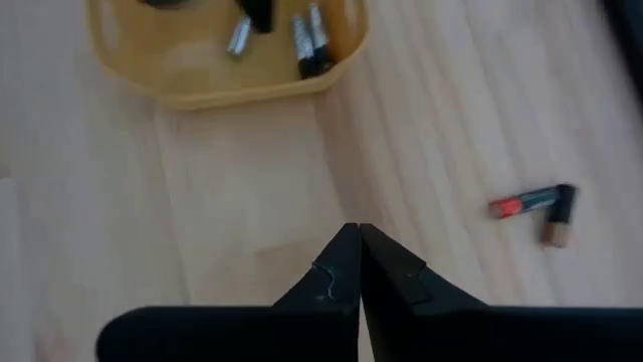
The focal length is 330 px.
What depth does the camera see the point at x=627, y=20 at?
0.279m
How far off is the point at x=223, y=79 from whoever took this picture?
0.235m
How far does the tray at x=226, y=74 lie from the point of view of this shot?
0.235m
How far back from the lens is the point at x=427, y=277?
0.068m
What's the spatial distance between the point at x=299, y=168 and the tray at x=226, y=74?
0.086m
